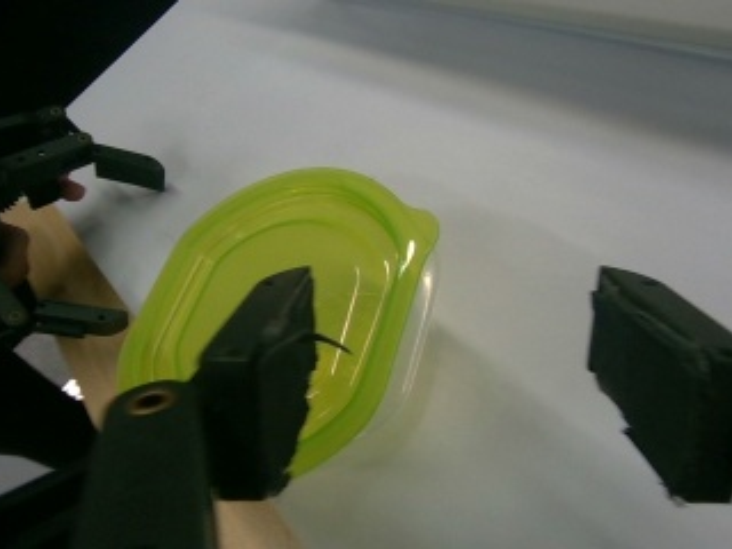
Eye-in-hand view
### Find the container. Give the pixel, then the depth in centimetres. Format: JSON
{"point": [305, 250], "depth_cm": 17.2}

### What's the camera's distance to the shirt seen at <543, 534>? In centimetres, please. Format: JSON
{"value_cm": null}

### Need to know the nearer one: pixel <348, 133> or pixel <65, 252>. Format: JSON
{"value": "pixel <348, 133>"}

